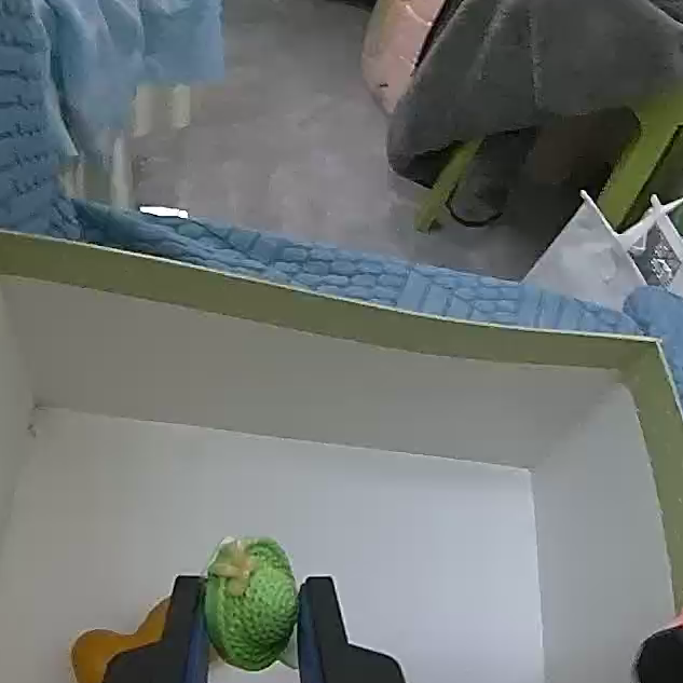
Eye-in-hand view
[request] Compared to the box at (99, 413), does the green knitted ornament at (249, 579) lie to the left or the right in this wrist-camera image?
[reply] Right
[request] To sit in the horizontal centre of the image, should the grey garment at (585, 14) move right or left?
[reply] Left
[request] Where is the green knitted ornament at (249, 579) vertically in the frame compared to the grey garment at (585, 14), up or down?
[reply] Down
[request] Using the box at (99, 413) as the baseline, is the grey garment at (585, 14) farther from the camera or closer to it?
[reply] Farther
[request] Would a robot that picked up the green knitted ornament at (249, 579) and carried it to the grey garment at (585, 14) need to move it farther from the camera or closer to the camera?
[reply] Farther
